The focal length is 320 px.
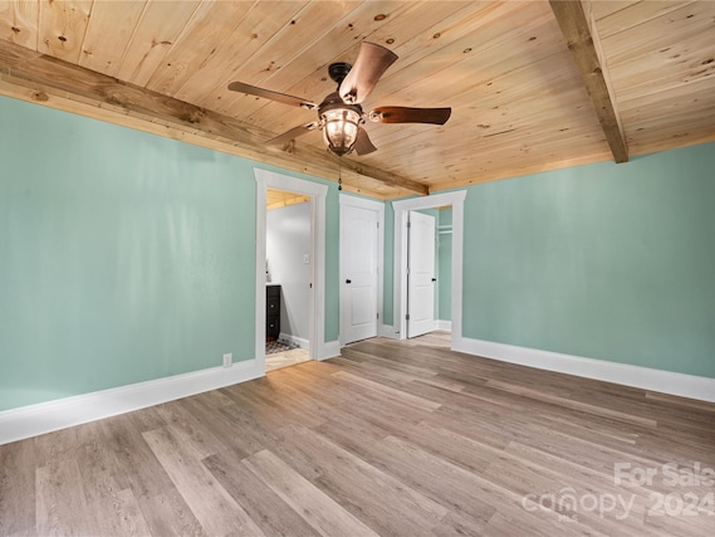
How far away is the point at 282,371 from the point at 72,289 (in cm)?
205

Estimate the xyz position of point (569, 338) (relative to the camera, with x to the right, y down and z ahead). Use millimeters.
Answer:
(2355, 787, 3750)

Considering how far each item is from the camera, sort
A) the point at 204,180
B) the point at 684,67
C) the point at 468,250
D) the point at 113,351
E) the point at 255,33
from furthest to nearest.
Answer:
the point at 468,250
the point at 204,180
the point at 113,351
the point at 684,67
the point at 255,33

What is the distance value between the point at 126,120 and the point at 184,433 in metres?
2.42

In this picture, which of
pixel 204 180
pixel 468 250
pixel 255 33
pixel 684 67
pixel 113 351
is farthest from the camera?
pixel 468 250

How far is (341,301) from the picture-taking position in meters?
4.82

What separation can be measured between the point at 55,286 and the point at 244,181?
5.75ft

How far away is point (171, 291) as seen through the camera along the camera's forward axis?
9.04 ft

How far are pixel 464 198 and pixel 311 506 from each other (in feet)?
13.3

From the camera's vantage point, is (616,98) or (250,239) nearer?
(616,98)

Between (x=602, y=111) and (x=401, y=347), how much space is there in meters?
3.44

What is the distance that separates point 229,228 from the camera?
10.2 ft

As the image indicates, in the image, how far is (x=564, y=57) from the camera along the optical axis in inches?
75.4

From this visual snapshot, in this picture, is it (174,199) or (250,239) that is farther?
(250,239)

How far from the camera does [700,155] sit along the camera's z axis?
3103 mm

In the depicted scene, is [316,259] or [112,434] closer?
[112,434]

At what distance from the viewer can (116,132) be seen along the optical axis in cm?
245

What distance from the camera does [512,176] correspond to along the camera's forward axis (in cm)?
415

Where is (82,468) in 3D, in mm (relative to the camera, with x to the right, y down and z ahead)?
(-1593, 1153, 1788)

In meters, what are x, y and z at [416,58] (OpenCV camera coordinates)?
(0.33, -1.22, 1.90)

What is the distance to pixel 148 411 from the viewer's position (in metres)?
2.50

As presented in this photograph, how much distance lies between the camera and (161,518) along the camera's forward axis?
1463 millimetres

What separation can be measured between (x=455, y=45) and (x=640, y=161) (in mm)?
2754
